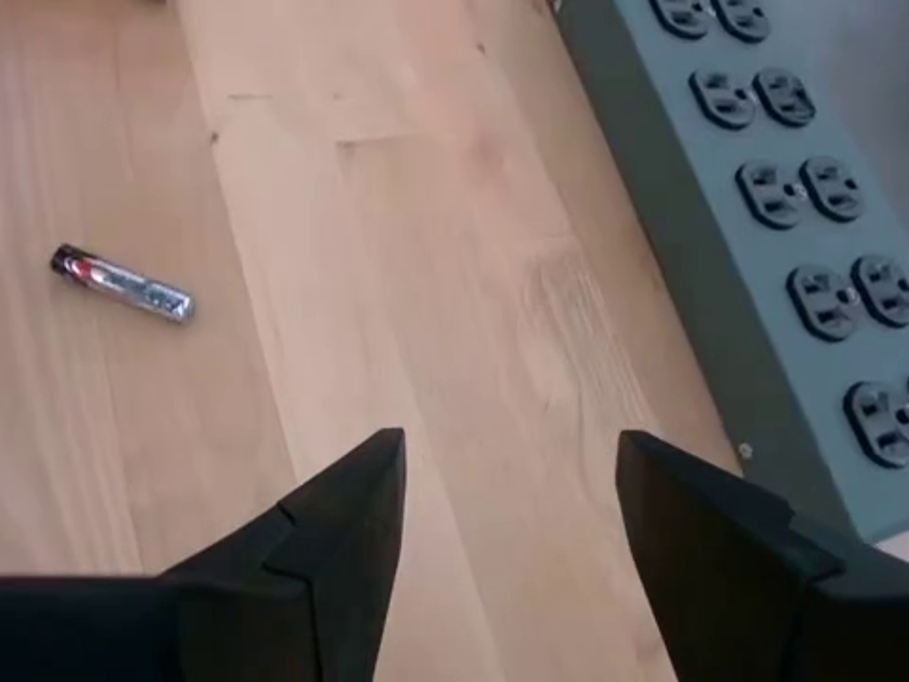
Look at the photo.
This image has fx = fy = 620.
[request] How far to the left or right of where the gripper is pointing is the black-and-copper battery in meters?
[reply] left by 0.124 m
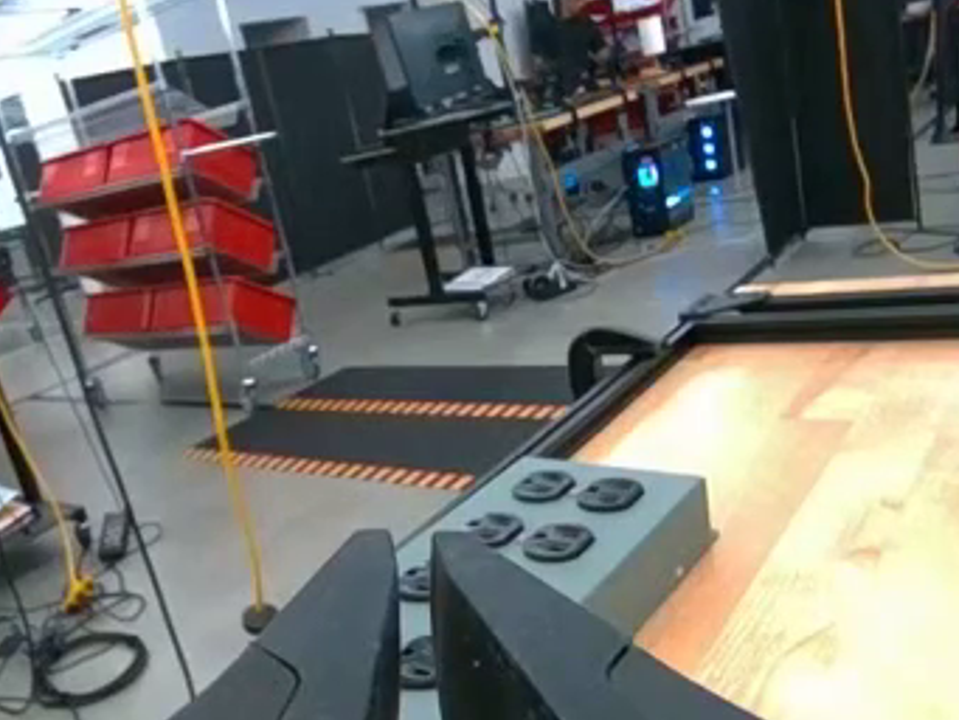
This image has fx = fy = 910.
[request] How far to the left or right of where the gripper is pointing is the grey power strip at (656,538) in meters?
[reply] right by 0.133 m
